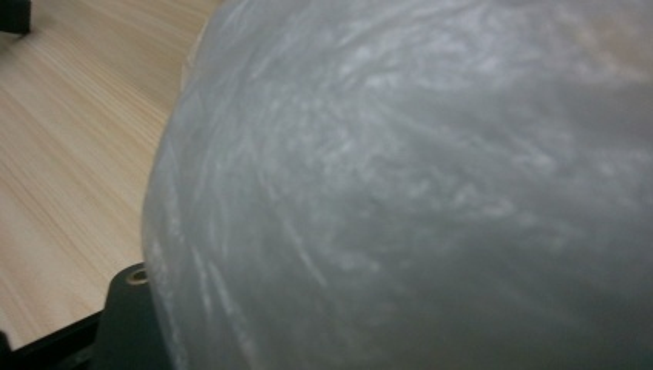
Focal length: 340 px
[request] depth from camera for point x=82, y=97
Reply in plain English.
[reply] From where the picture was taken, point x=82, y=97 is about 20.0 centimetres away.
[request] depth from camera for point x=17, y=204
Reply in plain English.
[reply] From where the picture was taken, point x=17, y=204 is about 16.9 centimetres away.
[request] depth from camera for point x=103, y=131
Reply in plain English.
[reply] From where the picture was taken, point x=103, y=131 is about 18.6 centimetres away.
